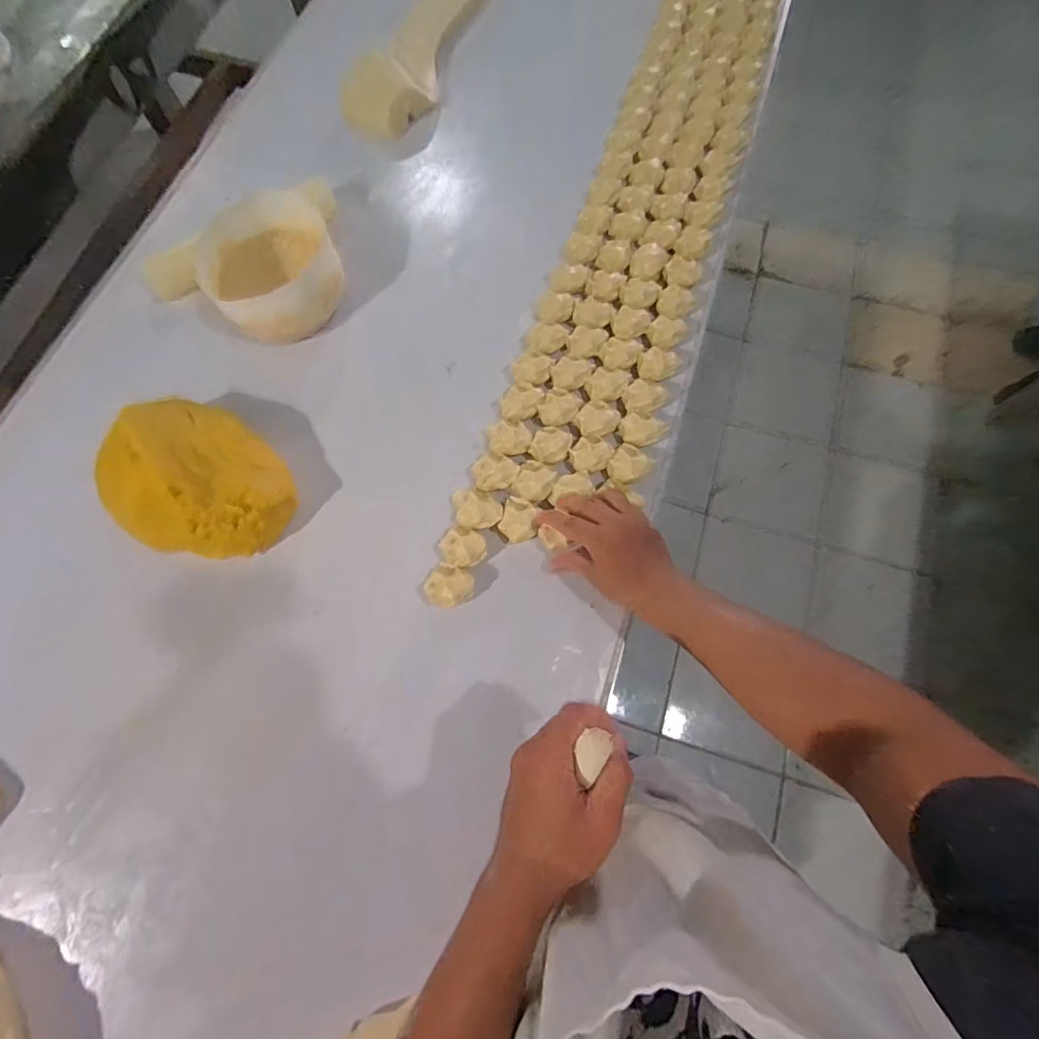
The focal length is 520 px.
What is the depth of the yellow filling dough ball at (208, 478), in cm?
58.3
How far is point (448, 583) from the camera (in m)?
0.554
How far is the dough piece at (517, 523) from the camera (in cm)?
59.4
